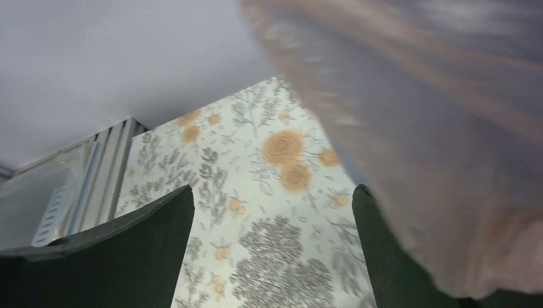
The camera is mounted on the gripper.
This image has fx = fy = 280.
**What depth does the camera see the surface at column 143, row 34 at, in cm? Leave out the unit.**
34.2

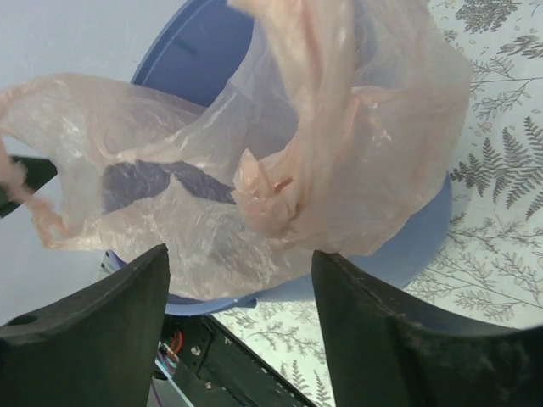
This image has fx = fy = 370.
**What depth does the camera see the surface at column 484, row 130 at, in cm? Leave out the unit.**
39.6

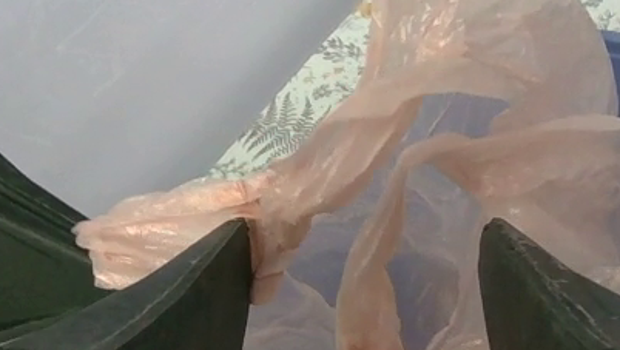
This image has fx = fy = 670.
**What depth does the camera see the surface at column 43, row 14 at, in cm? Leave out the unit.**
66.7

